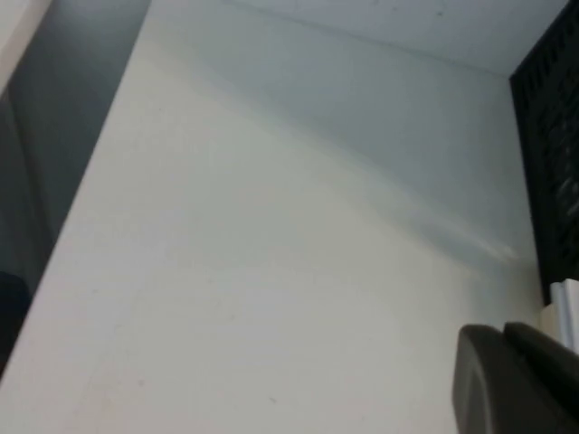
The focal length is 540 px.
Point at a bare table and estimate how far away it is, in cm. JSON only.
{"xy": [271, 253], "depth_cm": 40.9}
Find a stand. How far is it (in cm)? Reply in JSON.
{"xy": [552, 163], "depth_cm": 48.9}
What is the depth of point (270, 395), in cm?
35.0
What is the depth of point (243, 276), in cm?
39.3
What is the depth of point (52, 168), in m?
0.80
